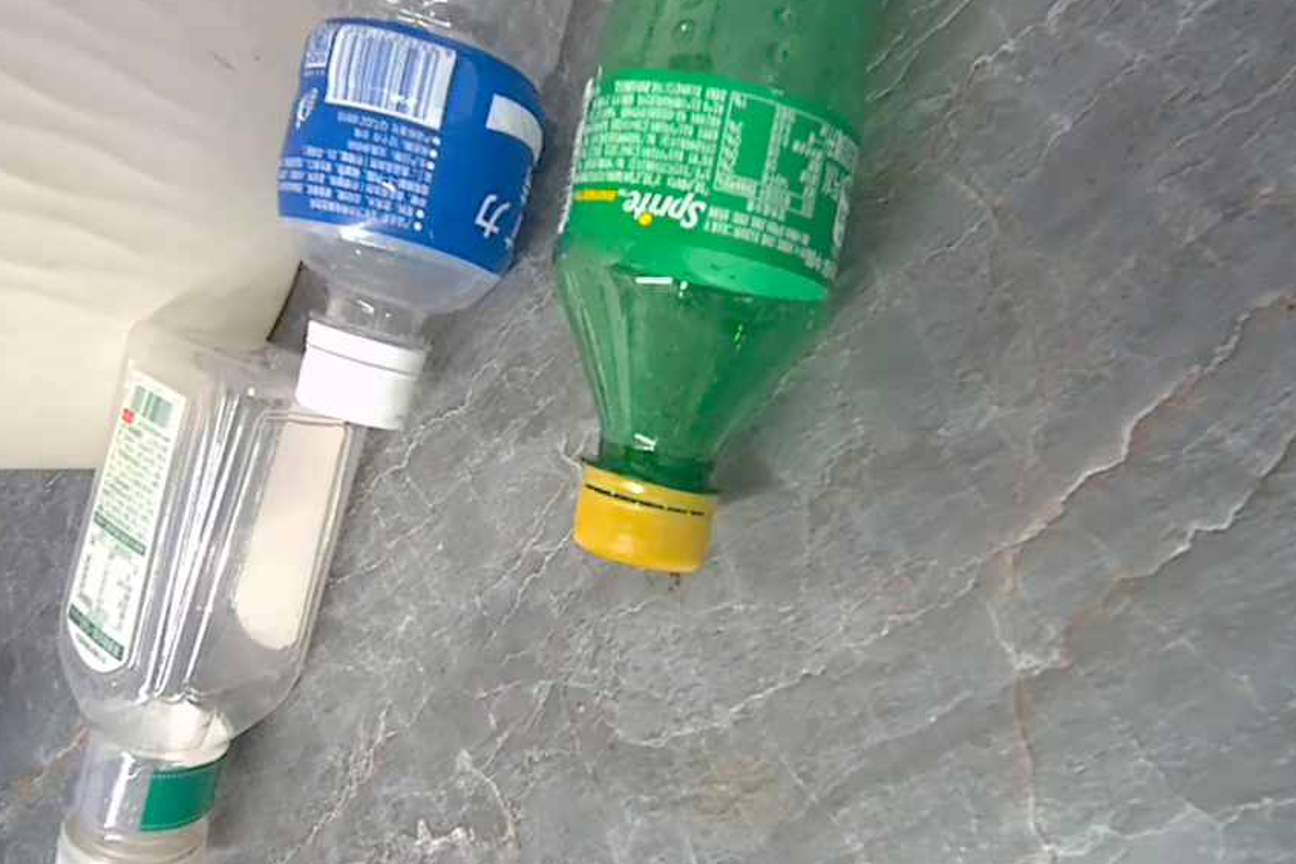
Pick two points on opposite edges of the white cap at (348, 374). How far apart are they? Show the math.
Physical size ≈ 2.9 cm
Edge pixels: (303, 363), (414, 391)
Size in the image = √((414 − 303)² + (391 − 363)²) = 114 px
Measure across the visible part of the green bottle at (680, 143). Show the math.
Physical size ≈ 5.6 cm
Edge pixels: (582, 123), (852, 178)
Size in the image = √((852 − 582)² + (178 − 123)²) = 276 px
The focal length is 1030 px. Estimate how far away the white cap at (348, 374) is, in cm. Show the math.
Depth = focal length × physical size / size in the image = 1030 × 2.9 / 114 = 26.2 cm
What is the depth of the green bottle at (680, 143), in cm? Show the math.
Depth = focal length × physical size / size in the image = 1030 × 5.6 / 276 = 20.9 cm
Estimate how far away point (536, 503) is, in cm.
28.5
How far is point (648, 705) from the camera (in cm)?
26.3
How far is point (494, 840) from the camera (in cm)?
28.4
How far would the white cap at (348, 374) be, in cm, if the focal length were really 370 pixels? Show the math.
Depth = focal length × physical size / size in the image = 370 × 2.9 / 114 = 9.4 cm
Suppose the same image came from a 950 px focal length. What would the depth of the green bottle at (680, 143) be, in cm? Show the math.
Depth = focal length × physical size / size in the image = 950 × 5.6 / 276 = 19.3 cm
